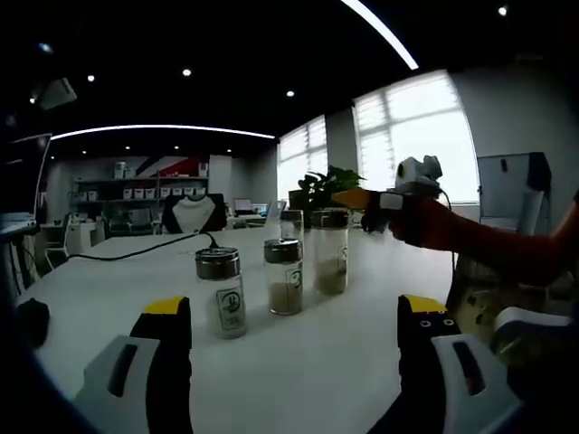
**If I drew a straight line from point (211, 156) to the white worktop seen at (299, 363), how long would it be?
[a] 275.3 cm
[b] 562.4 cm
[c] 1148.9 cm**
b

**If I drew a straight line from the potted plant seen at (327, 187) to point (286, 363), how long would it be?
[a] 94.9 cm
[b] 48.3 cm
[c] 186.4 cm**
a

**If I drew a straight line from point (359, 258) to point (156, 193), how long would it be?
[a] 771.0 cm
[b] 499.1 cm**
b

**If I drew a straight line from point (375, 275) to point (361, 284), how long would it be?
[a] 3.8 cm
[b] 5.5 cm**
b

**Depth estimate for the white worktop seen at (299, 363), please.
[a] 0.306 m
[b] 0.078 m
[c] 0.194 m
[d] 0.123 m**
d

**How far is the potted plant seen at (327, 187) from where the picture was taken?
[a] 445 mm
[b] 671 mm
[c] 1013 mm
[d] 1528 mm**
c

